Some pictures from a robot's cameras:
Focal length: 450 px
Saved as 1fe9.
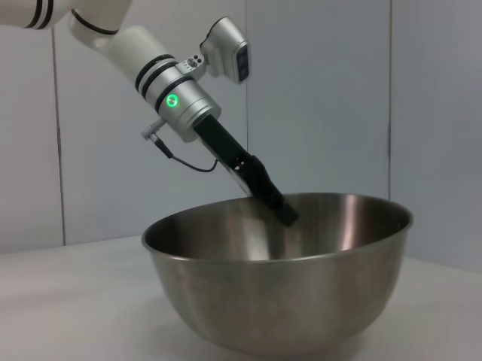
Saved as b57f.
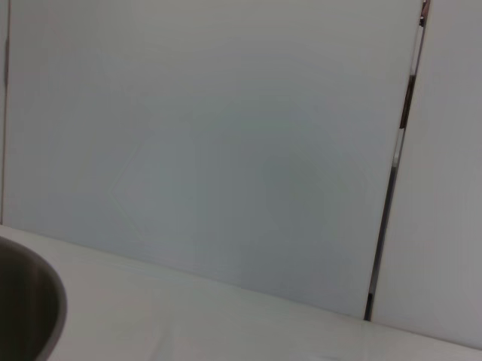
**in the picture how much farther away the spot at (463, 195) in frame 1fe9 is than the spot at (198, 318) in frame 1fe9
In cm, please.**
My estimate is 28.9 cm.

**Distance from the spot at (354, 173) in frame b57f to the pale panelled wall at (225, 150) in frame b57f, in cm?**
Close to 11.4 cm.

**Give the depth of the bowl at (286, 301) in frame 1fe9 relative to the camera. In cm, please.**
Roughly 29.0 cm.

